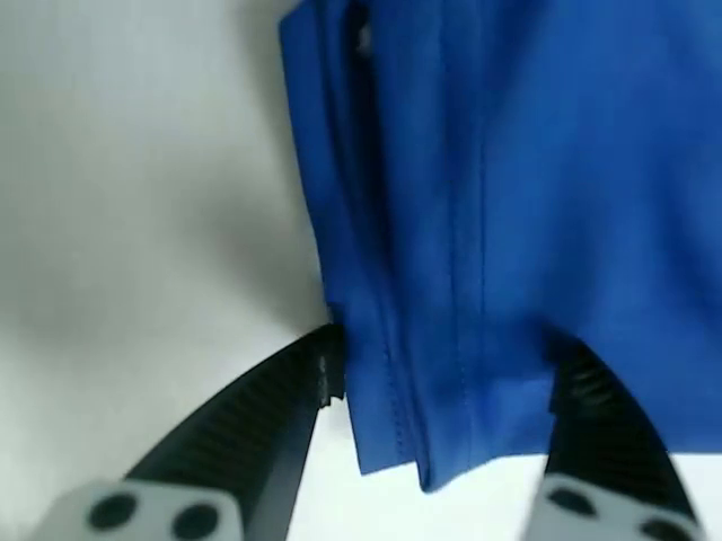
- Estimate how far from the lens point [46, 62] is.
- About 9.4 centimeters.
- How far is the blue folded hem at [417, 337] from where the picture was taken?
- The blue folded hem at [417, 337] sits about 11.1 centimeters away.
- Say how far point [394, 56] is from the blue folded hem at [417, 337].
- They're about 5.7 centimeters apart.
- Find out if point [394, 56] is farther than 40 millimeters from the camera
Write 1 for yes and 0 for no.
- 1
